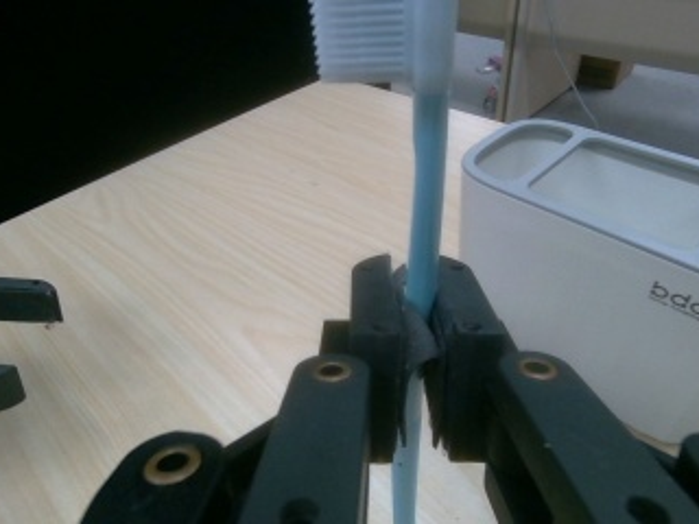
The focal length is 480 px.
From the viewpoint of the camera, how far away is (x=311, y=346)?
11.80 inches

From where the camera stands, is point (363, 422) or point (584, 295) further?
point (584, 295)

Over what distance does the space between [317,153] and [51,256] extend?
252mm

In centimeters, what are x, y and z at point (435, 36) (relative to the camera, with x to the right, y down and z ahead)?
(1.3, -3.3, 6.9)

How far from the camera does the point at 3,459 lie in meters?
0.264

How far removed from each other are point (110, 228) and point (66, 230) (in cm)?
4.0

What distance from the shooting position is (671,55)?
116.5cm

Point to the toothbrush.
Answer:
[427, 197]

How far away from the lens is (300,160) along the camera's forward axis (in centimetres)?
47.3

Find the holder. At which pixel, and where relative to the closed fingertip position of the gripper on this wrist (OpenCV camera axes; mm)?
(647,287), offset (105, 3, 70)

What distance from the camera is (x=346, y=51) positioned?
0.074 meters

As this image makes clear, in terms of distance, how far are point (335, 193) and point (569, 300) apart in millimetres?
251

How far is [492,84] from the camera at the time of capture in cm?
197.2

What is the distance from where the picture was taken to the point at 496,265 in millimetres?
242

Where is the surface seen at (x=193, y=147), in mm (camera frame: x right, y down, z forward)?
(-168, -124, 515)

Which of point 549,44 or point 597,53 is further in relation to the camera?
point 549,44

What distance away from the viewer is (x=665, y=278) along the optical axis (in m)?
0.174

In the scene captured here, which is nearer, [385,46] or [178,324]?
[385,46]
